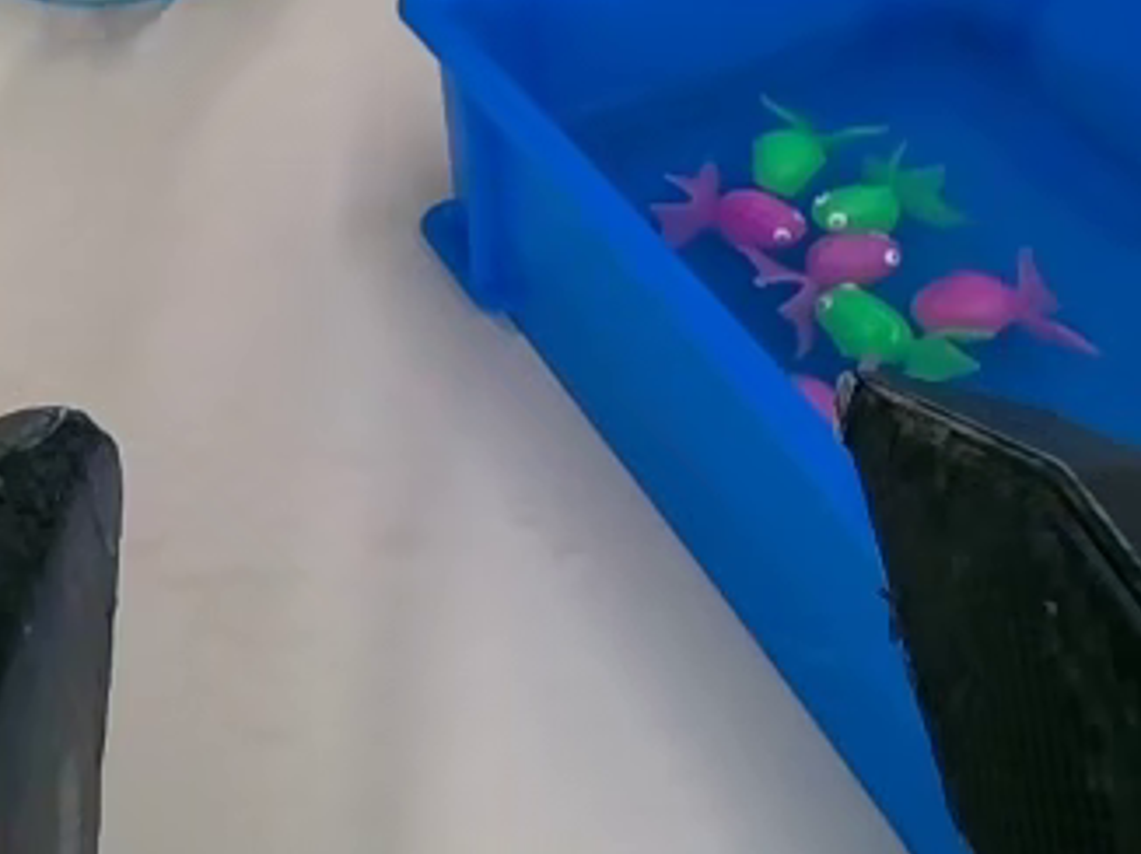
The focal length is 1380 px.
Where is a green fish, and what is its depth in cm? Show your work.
Position in the image: (869, 334)
Opposite edges: (817, 302), (951, 377)
Size in pixels = √((951 - 817)² + (377 - 302)²) = 154 px
Physical size ≈ 3.5 cm
Depth = focal length · physical size / size in pixels = 1380 · 3.5 / 154 = 31.4 cm
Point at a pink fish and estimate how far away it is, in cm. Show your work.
Position in the image: (747, 218)
Opposite edges: (660, 203), (799, 216)
Size in pixels = √((799 - 660)² + (216 - 203)²) = 140 px
Physical size ≈ 3.6 cm
Depth = focal length · physical size / size in pixels = 1380 · 3.6 / 140 = 35.5 cm
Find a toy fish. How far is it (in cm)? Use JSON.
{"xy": [964, 306], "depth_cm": 32.5}
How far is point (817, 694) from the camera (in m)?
0.277
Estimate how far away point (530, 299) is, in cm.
34.2
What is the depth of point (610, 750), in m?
0.285
